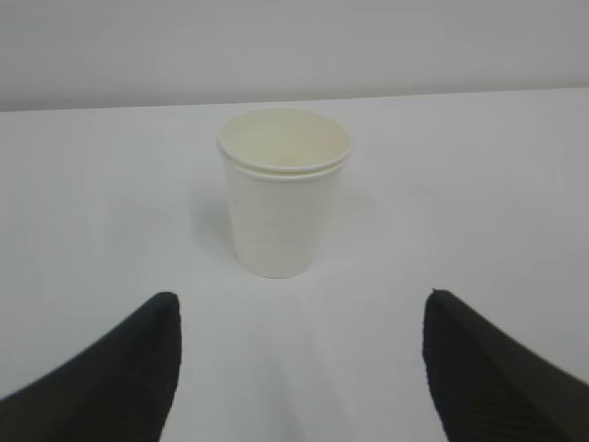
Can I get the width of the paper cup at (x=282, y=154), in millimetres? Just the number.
62
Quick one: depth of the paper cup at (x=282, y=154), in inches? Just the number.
11.1
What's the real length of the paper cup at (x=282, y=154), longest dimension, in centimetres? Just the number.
10.1
